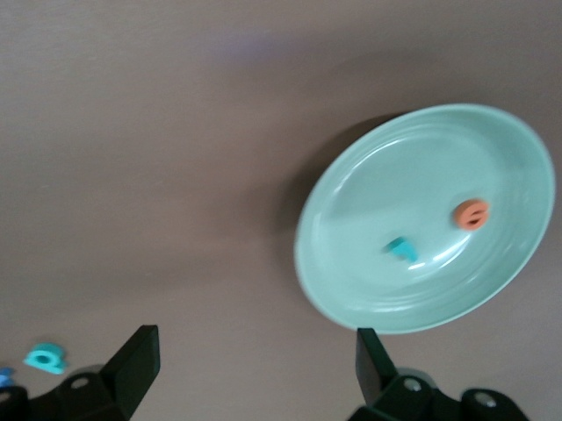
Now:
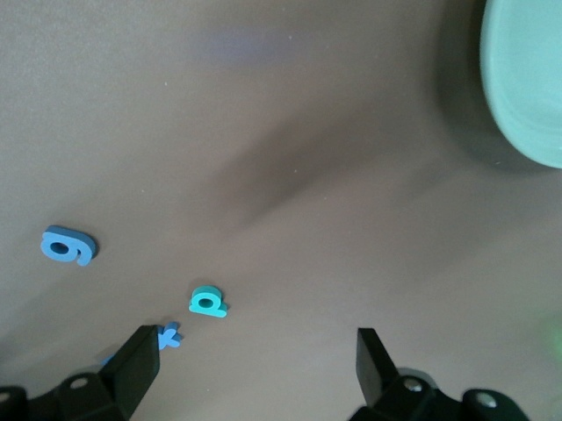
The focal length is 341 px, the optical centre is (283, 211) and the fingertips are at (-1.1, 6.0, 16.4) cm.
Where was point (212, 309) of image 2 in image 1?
[48, 365]
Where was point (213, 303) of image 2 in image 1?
[50, 361]
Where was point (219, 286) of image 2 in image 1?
[62, 346]
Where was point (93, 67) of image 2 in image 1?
out of view
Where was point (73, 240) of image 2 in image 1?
out of view
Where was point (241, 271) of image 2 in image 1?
[86, 338]
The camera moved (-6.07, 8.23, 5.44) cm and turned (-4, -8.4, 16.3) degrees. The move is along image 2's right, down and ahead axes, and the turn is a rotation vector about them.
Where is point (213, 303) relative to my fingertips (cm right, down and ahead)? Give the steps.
Match in image 1: (50, 361)
Lens distortion: small
Without the rotation = (50, 361) rotated by (4, 8.4, -16.3) degrees = (164, 370)
Shift in y = 370 − 303 = 67 px
Pixels from centre = 370 − 211 = 159 px
Depth = (focal length × move down − pixels from centre × move ahead) ÷ shift = (341 × 8.23 − 159 × 5.44) ÷ 67 = (2806.43 − 864.96) ÷ 67 = 1941.47 ÷ 67 = 29.0 cm
Right of the camera = (x − centre x) × depth ÷ focal length = (213 − 283) × 29.0 ÷ 341 = -6.0 cm
Down from the camera = (y − centre y) × depth ÷ focal length = (303 − 211) × 29.0 ÷ 341 = 7.8 cm
From the fingertips = (right, down, depth) − fingertips = (-6.0, 7.8, 29.0) − (-1.1, 6.0, 16.4) = (-4.9, 1.8, 12.6) cm
Between the fingers? no
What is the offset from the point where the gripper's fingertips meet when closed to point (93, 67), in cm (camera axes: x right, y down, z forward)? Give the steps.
Match in image 1: out of view, so can't triangulate
Depth ≈ 19.0 cm
Right of the camera = (x − centre x) × depth ÷ focal length = (93 − 283) × 19.0 ÷ 341 = -10.6 cm
Down from the camera = (y − centre y) × depth ÷ focal length = (67 − 211) × 19.0 ÷ 341 = -8.0 cm
From the fingertips = (right, down, depth) − fingertips = (-10.6, -8.0, 19.0) − (-1.1, 6.0, 16.4) = (-9.5, -14.0, 2.6) cm
Between the fingers? no
